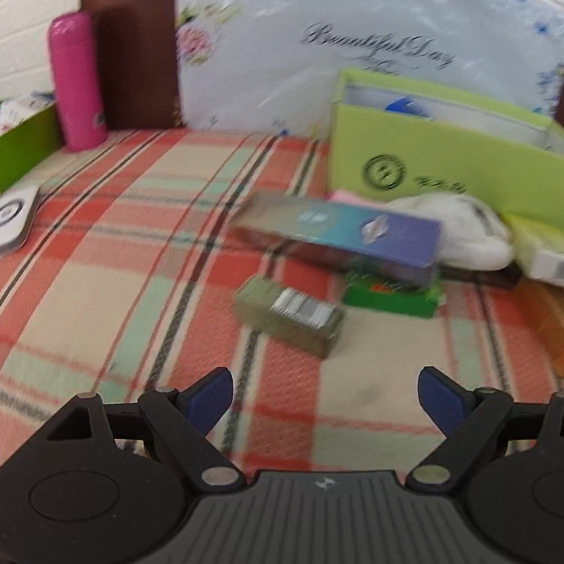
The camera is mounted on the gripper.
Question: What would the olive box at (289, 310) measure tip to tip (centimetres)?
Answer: Approximately 6.3 centimetres.

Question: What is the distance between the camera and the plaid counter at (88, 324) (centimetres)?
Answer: Approximately 19.3 centimetres.

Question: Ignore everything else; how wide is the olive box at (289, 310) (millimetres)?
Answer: Approximately 31 millimetres.

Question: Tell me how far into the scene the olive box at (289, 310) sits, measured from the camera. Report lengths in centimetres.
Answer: Approximately 19.6 centimetres.

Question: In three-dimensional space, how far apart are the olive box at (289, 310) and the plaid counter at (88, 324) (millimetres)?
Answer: Approximately 133 millimetres.

